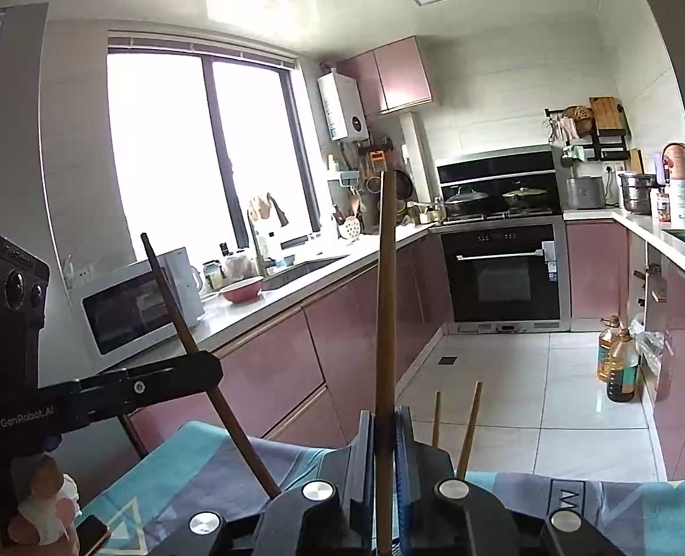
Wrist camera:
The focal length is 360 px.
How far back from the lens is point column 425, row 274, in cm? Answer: 235 cm
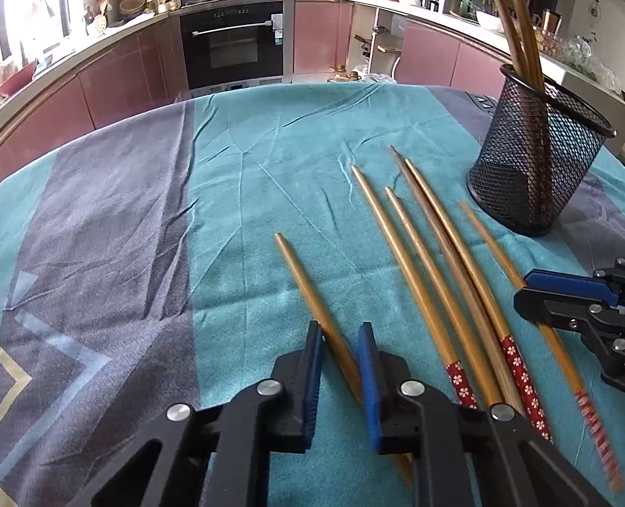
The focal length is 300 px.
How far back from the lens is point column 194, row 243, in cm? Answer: 16 cm
